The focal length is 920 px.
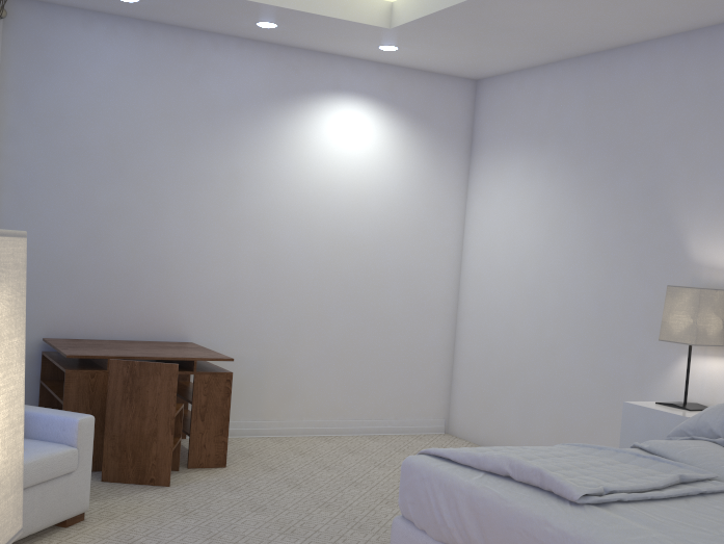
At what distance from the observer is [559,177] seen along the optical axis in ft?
18.7

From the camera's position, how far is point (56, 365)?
4.77 metres

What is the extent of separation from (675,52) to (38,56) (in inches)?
137

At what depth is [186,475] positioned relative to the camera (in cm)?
473

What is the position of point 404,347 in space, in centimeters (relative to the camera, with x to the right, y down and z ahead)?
(29, 53, 638)

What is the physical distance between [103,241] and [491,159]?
2.66m

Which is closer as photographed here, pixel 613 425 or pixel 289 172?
pixel 613 425

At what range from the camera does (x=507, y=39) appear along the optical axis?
5.31m

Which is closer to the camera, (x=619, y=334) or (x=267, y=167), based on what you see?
(x=619, y=334)

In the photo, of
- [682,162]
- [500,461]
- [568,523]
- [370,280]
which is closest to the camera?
[568,523]

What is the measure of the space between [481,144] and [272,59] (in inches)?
62.8

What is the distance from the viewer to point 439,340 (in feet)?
21.4

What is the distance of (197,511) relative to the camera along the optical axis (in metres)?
4.12

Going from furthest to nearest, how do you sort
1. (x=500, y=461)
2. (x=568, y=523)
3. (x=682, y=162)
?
(x=682, y=162) → (x=500, y=461) → (x=568, y=523)

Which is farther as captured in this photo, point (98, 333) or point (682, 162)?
point (98, 333)

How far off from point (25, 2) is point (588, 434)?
4.02 meters

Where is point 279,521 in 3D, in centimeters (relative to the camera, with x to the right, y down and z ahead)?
(-37, 111, 408)

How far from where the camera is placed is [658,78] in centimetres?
507

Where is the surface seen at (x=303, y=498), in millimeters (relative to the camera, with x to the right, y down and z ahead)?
(-286, 1113, 4492)

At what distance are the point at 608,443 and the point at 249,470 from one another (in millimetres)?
2001

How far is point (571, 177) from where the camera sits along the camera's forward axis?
5615 mm

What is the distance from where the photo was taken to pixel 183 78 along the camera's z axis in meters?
5.54

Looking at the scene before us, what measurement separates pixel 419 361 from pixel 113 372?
8.42 feet
